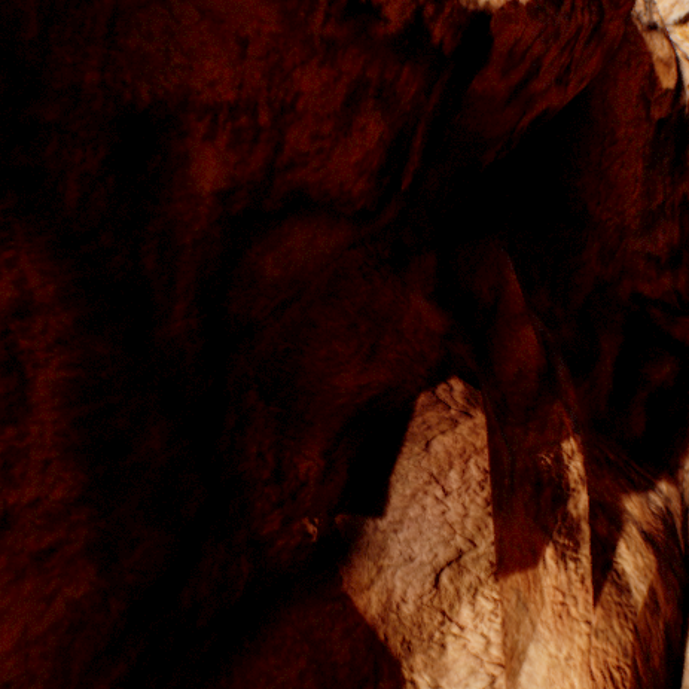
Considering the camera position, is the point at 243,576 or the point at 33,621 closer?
the point at 33,621

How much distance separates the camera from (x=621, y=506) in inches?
178

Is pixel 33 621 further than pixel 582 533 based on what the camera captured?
No

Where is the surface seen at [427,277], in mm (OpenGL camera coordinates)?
(779, 592, -4390)

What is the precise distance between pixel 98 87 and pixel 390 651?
12.7ft

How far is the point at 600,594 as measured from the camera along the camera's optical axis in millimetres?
3707

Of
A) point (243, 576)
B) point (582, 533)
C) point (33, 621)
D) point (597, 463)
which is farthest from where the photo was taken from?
point (597, 463)

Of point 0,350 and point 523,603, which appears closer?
point 0,350

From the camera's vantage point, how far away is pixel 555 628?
3.43m

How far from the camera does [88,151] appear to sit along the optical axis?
289 centimetres

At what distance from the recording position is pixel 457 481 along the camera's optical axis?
3.36m

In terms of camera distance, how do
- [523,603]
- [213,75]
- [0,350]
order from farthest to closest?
[523,603], [213,75], [0,350]

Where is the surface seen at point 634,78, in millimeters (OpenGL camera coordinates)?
(4577, 4136, -7566)

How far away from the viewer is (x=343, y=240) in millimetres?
3934

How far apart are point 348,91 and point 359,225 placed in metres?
0.94

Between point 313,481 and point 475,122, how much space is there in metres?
3.42

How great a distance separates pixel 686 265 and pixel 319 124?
8.10 metres

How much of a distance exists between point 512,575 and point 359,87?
148 inches

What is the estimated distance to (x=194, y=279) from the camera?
3192mm

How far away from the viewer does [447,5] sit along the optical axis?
11.7 feet

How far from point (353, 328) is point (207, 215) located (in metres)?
1.25

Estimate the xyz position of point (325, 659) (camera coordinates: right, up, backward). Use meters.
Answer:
(-0.12, -2.01, -2.86)

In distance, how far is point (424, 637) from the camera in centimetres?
317
